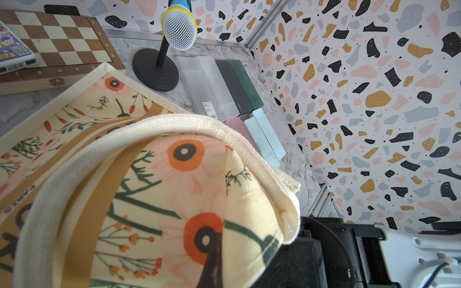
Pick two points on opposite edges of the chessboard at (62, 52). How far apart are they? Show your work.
Real size ~ 13.6 cm
Edge pixels: (62, 15), (62, 86)
Size in the image = 86 - 15 = 71 px
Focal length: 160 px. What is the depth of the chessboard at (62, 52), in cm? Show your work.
Depth = focal length * real size / size in the image = 160 * 13.6 / 71 = 30.6 cm
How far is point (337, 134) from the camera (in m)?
0.685
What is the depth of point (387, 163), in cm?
61.7
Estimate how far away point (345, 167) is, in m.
0.708
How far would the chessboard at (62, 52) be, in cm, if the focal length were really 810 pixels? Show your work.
Depth = focal length * real size / size in the image = 810 * 13.6 / 71 = 155.2 cm
